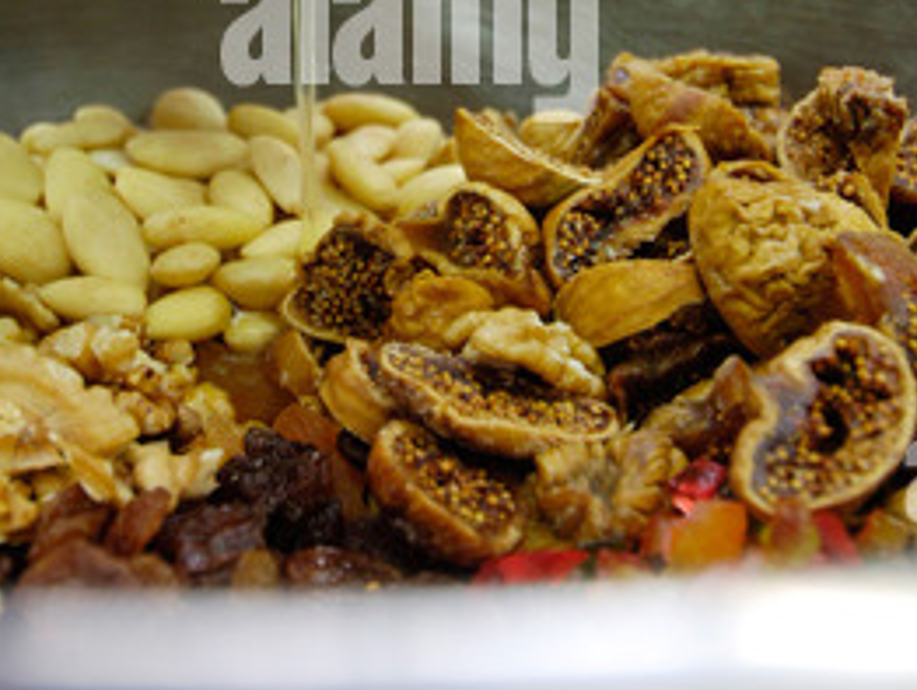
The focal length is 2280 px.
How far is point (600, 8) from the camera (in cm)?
45.8
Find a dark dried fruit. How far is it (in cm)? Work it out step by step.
Position in the image: (488, 404)
Opposite edges: (383, 373), (610, 432)
Size in the image = √((610 − 383)² + (432 − 373)²) = 235 px
Actual size ≈ 3.5 cm
Distance = focal length × actual size / size in the image = 2280 × 3.5 / 235 = 34.0 cm
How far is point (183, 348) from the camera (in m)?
0.385
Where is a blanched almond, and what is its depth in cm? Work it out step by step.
Position in the image: (187, 152)
Opposite edges: (127, 148), (243, 152)
Size in the image = √((243 − 127)² + (152 − 148)²) = 116 px
Actual size ≈ 2.2 cm
Distance = focal length × actual size / size in the image = 2280 × 2.2 / 116 = 43.2 cm
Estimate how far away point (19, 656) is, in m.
0.235
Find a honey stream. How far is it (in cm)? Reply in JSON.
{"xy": [306, 50], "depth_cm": 42.0}
